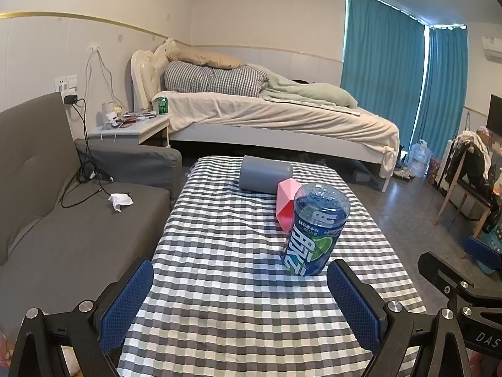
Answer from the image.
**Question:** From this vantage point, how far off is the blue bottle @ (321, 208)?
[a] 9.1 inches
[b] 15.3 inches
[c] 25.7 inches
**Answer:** [a]

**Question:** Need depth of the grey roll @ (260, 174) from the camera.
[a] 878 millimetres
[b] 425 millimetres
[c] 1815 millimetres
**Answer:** [b]

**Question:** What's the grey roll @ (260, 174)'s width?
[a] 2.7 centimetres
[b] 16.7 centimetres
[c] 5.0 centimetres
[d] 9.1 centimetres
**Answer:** [d]

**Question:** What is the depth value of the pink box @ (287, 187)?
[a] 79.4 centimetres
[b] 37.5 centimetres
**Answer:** [b]

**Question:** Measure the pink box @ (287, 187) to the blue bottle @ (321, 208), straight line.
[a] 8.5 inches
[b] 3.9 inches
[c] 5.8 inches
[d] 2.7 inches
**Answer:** [c]

